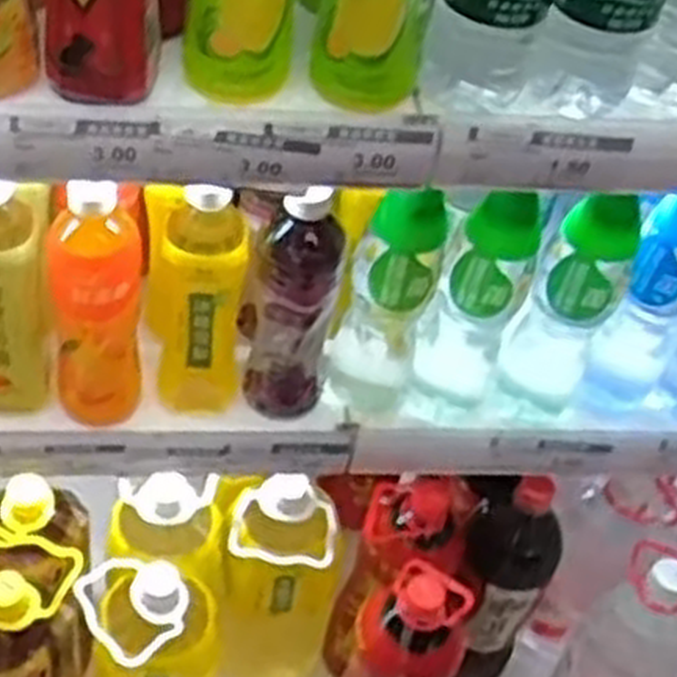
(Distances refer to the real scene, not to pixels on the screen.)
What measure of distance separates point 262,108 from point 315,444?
1.066ft

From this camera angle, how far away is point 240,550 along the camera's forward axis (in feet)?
3.026

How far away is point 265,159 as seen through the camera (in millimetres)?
629

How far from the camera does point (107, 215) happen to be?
0.709 meters

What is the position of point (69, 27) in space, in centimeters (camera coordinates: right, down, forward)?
(-14.8, -17.2, 57.5)

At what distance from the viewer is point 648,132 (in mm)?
660

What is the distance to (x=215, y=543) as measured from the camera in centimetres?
97.0

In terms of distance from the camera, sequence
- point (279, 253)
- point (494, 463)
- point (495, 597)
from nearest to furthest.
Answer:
point (279, 253) → point (494, 463) → point (495, 597)

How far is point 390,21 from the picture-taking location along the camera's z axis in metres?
0.594

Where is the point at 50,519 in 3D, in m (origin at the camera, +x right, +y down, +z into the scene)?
(-0.247, 0.156, 0.917)

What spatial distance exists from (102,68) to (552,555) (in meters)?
0.645

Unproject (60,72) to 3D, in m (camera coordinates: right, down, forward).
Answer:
(-0.159, -0.152, 0.596)

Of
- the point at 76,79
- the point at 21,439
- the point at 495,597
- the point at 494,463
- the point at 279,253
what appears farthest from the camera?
the point at 495,597

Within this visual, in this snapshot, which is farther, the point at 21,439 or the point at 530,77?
the point at 21,439

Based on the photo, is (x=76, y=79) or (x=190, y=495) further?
(x=190, y=495)

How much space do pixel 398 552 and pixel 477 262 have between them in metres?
0.312

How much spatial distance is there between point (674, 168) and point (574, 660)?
0.540 m

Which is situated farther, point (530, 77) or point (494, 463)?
point (494, 463)

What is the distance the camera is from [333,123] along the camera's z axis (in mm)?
626

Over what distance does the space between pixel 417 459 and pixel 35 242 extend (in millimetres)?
363

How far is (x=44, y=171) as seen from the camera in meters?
0.613

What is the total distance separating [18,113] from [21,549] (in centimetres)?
43.9

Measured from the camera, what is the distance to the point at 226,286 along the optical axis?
0.752 m
